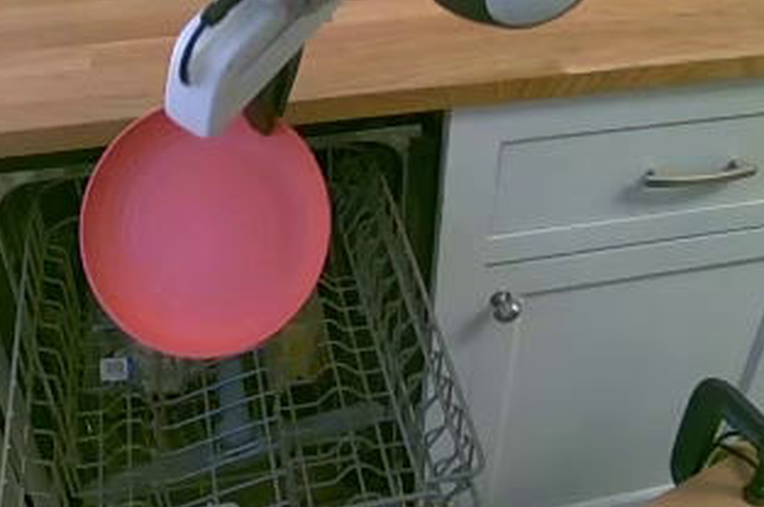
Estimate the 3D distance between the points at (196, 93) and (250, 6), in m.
0.061
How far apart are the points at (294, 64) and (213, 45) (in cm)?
14.4
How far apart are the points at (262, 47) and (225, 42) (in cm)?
4.8
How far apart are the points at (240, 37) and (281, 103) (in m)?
0.165
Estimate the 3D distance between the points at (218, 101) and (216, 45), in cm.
4.1
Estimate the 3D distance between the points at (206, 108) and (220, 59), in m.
0.040
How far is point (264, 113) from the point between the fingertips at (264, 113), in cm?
1.8
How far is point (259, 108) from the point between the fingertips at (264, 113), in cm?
1.9
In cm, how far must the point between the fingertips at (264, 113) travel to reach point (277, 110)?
2.0
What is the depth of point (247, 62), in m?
0.589
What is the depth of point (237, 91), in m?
0.601
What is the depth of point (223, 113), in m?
0.601
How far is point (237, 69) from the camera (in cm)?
58.0
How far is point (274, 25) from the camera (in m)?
0.597
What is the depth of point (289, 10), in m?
0.605
